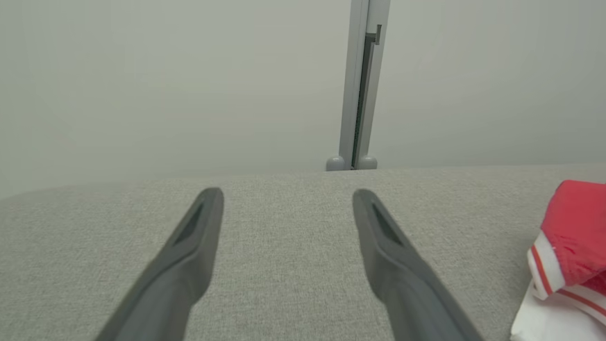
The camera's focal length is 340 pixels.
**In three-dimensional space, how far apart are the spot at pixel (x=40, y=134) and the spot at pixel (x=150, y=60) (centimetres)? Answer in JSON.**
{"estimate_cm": 27.9}

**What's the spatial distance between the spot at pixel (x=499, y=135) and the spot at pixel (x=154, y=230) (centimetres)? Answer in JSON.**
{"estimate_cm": 70.7}

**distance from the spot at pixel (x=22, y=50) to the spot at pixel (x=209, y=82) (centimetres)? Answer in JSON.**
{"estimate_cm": 32.8}

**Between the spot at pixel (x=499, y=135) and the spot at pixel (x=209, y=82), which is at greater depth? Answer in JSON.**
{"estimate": "spot at pixel (x=499, y=135)"}

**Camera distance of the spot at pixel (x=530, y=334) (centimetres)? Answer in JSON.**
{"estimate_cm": 20.9}

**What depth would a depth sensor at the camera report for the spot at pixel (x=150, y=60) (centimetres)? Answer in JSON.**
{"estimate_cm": 60.1}

